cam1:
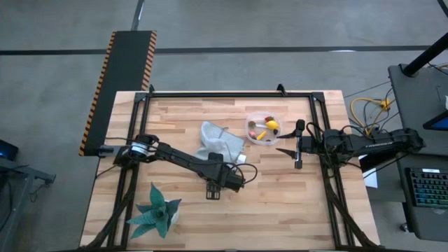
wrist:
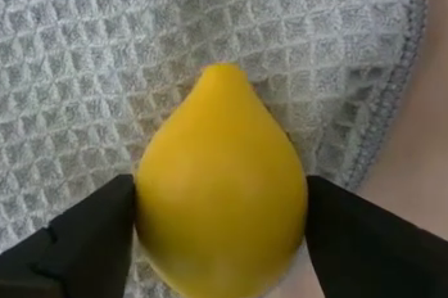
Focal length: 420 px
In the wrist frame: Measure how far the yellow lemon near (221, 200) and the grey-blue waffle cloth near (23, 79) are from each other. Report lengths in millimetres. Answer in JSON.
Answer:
{"result_mm": 69}
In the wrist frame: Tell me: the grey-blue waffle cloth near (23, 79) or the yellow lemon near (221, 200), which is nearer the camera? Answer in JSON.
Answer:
{"result": "yellow lemon"}
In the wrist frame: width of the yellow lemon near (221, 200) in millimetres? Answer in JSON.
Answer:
{"result_mm": 43}
